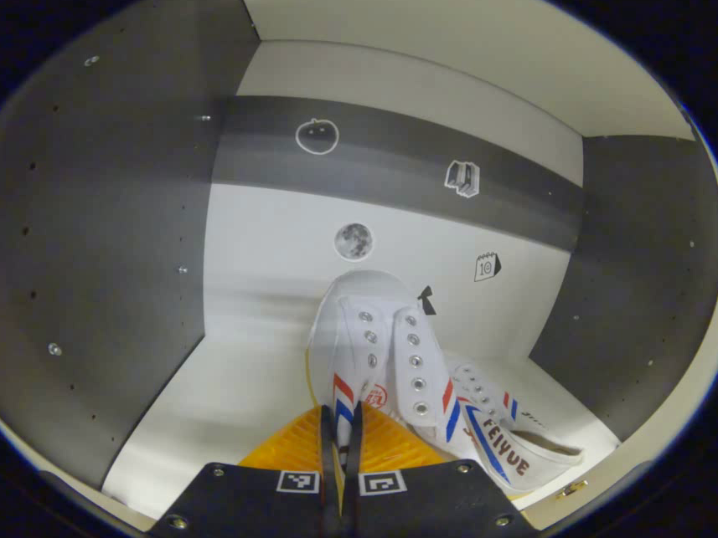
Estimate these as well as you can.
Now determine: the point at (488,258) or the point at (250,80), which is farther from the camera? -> The point at (488,258) is more distant.
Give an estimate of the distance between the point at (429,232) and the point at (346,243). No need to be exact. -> I get 15 centimeters.
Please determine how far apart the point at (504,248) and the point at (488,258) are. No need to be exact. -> My estimate is 5 centimeters.
